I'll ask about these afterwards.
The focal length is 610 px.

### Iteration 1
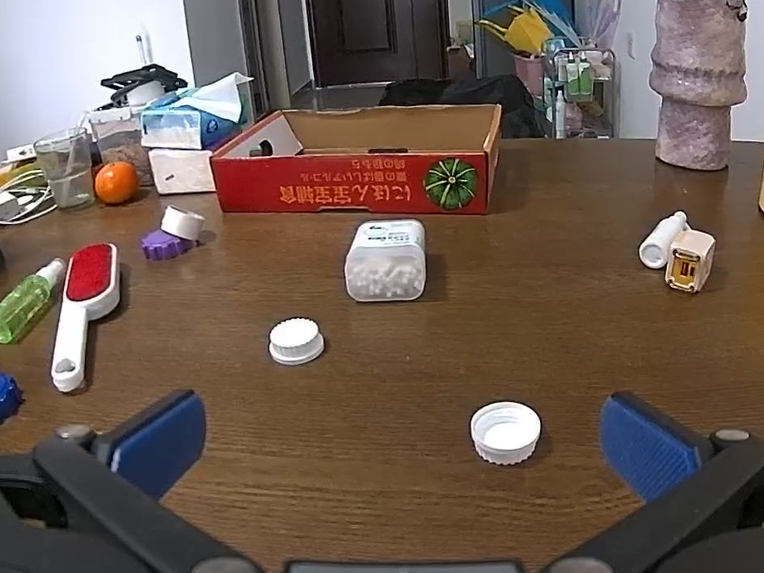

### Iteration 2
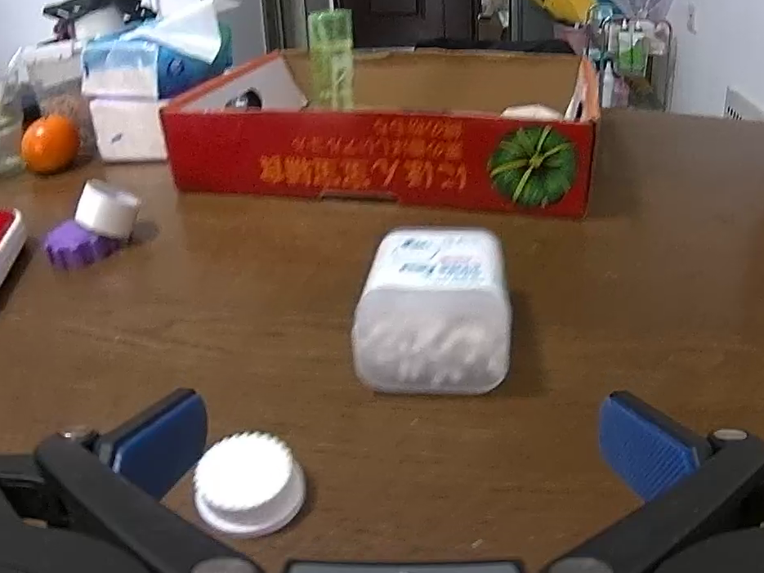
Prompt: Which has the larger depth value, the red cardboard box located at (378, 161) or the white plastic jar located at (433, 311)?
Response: the red cardboard box

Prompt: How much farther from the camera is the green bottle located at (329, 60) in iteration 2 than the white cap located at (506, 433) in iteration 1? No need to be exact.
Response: 0.10 m

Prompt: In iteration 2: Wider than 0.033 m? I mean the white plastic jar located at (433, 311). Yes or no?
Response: yes

